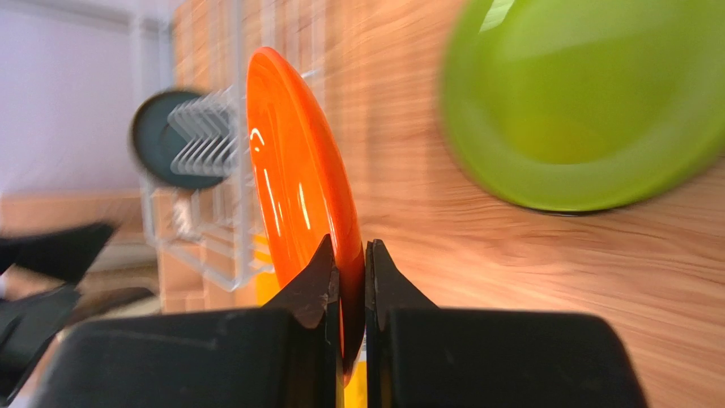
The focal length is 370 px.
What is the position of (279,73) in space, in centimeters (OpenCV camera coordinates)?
(-2.9, -4.8, 13.5)

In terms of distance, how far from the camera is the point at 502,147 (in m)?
0.228

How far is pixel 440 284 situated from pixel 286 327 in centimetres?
26.7

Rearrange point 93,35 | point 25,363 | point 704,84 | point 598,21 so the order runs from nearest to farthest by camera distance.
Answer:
point 704,84, point 598,21, point 25,363, point 93,35

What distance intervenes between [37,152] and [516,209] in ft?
2.700

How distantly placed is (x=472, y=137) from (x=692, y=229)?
0.120m

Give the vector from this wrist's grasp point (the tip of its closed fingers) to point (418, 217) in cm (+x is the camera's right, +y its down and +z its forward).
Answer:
(5.0, -0.5, 15.1)

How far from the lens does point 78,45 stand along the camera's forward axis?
0.691 metres

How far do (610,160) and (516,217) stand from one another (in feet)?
0.216

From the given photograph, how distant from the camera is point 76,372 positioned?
0.031 metres

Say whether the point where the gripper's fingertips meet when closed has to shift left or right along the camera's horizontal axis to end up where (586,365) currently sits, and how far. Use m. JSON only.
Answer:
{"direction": "right", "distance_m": 0.020}

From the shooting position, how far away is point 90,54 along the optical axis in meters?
0.703

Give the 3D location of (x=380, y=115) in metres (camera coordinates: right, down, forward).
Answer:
(0.020, -0.077, 0.323)

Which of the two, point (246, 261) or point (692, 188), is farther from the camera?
point (246, 261)

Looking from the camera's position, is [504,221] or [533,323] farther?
[504,221]

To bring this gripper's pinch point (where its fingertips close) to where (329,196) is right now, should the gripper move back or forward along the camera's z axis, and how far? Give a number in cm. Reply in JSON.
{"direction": "back", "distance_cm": 4.3}

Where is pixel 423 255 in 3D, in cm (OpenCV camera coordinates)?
(5.4, 4.3, 29.9)

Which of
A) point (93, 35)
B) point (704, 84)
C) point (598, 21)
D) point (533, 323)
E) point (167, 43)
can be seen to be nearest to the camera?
point (533, 323)

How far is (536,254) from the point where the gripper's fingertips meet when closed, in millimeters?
142

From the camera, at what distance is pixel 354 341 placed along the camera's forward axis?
10.2 centimetres

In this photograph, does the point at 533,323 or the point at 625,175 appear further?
the point at 625,175

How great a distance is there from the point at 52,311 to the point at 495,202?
11.82 inches

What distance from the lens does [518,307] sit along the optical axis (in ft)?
0.795

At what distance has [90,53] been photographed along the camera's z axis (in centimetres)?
70.3

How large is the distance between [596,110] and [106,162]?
2.748ft

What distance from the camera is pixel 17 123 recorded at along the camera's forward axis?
64.6 cm

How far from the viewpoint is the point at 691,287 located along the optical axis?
0.583ft
